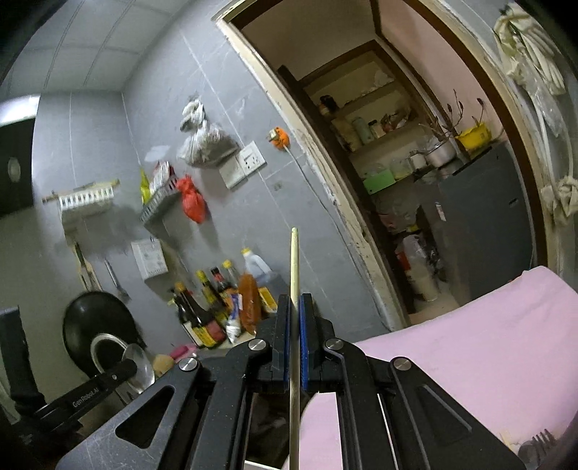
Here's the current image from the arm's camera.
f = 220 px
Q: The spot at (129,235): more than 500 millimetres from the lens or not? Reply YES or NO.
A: YES
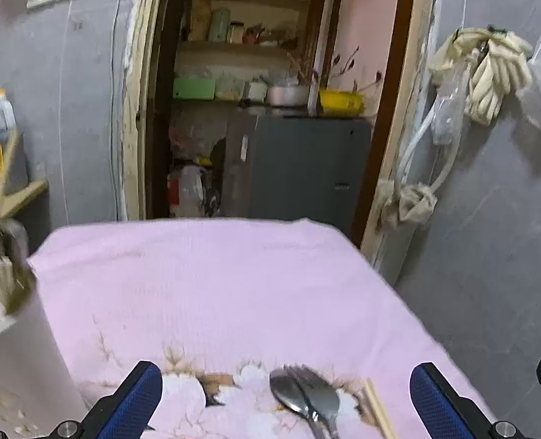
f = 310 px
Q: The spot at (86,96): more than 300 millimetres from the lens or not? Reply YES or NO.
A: YES
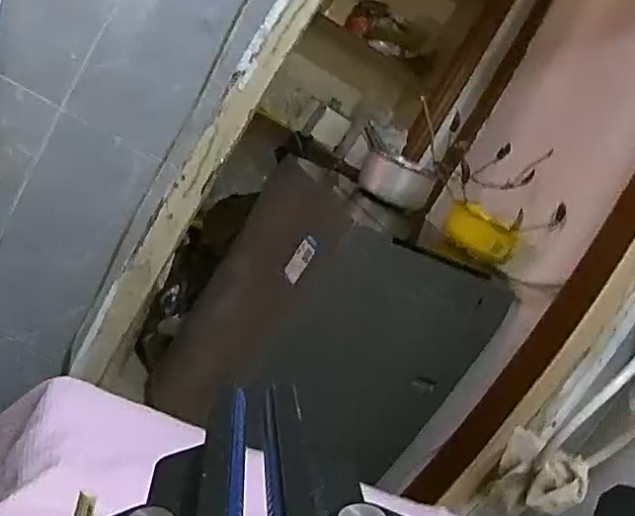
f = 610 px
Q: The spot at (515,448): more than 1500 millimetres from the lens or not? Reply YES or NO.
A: NO
